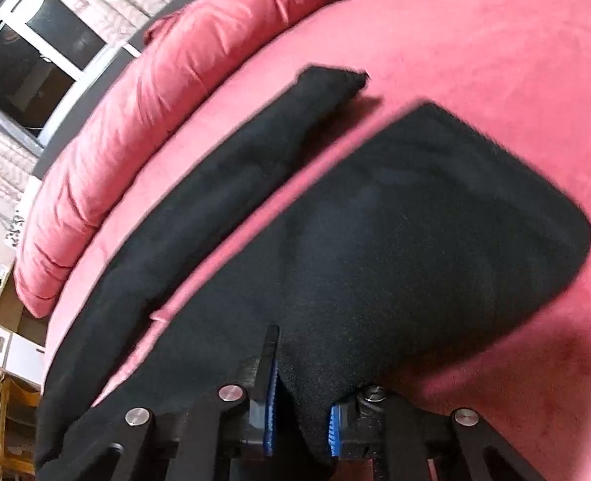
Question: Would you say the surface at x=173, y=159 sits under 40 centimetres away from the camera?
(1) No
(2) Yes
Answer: (1) No

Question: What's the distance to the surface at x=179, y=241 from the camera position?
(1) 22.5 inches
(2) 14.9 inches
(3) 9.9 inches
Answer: (3) 9.9 inches

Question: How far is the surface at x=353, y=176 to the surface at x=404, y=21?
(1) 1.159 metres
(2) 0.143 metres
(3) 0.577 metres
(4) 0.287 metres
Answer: (4) 0.287 metres

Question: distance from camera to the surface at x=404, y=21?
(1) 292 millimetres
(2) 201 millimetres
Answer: (1) 292 millimetres

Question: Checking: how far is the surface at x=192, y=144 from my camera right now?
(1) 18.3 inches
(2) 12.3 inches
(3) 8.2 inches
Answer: (1) 18.3 inches

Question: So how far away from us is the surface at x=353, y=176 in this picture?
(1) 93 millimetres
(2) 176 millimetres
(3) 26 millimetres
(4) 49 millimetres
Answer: (2) 176 millimetres

